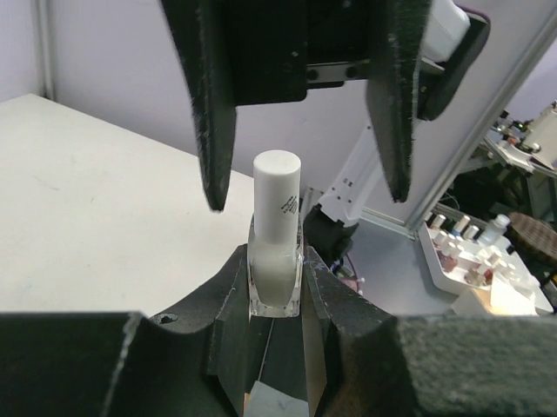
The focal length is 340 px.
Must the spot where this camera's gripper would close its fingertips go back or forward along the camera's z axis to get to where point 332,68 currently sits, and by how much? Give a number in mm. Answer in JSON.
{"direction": "forward", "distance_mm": 25}

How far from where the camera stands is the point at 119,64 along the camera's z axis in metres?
0.822

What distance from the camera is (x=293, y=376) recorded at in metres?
0.478

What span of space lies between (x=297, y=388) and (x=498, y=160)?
1839 millimetres

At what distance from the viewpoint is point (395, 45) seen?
118 millimetres

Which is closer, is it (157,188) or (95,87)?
(157,188)

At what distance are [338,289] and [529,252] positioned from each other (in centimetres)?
172.4

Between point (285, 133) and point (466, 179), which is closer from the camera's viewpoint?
point (285, 133)

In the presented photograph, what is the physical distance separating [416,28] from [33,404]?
0.458ft

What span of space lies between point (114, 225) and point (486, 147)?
2006 millimetres

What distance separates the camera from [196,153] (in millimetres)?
911

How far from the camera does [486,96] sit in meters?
0.711

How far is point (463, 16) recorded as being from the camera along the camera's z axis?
37.8 centimetres

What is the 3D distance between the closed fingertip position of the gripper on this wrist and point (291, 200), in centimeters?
4.0

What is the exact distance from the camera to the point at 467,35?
39.4 cm

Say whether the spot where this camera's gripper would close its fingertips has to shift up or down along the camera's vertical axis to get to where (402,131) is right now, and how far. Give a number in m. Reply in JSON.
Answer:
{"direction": "up", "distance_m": 0.046}

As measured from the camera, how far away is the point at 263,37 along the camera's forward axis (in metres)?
0.156

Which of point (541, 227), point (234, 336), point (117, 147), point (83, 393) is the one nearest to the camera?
point (83, 393)

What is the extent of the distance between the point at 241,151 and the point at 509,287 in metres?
0.674

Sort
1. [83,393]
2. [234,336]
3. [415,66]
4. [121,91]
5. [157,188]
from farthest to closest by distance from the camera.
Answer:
1. [121,91]
2. [157,188]
3. [415,66]
4. [234,336]
5. [83,393]

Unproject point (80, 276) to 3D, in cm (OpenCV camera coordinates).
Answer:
(-29.3, 9.2, 49.6)

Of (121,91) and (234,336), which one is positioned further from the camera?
(121,91)

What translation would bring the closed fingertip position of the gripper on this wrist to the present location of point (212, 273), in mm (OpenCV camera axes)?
(-113, 84, 433)

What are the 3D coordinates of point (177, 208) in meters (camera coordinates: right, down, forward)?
(-0.206, -0.012, 0.682)

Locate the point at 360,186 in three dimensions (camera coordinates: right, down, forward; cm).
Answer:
(12.2, -4.2, 52.1)

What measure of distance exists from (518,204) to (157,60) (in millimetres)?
3069

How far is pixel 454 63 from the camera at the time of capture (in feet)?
1.355
